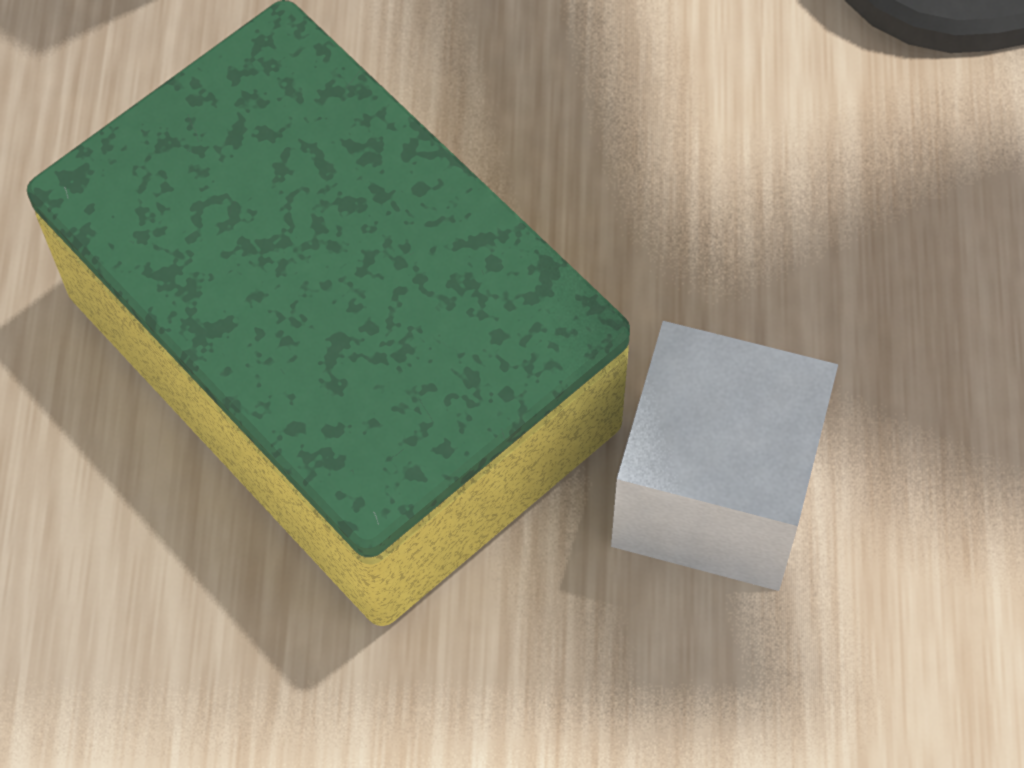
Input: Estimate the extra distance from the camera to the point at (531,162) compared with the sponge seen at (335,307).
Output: 2.2 in.
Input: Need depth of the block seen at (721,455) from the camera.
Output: 13.9 in.
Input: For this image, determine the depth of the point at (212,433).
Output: 14.6 in.
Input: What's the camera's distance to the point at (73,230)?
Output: 14.2 in.
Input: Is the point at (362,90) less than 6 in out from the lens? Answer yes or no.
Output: No.
